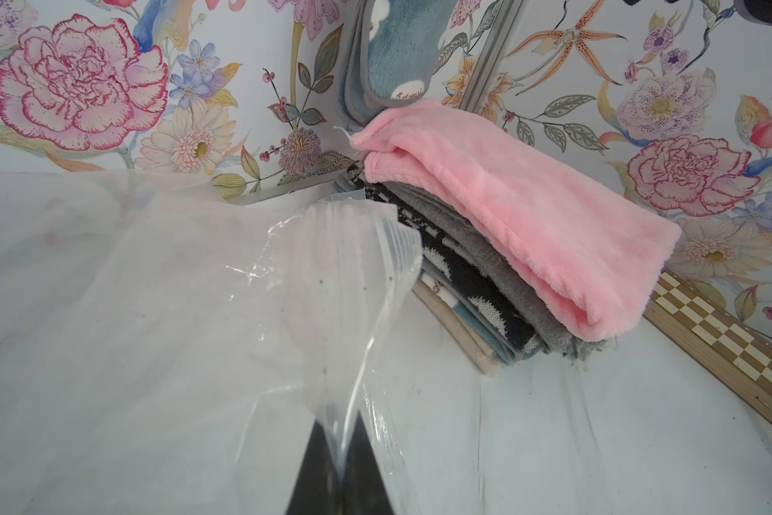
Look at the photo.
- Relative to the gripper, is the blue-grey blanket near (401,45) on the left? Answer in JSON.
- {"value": false}
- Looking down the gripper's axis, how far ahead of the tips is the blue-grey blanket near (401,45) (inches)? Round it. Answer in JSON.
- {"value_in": 15}
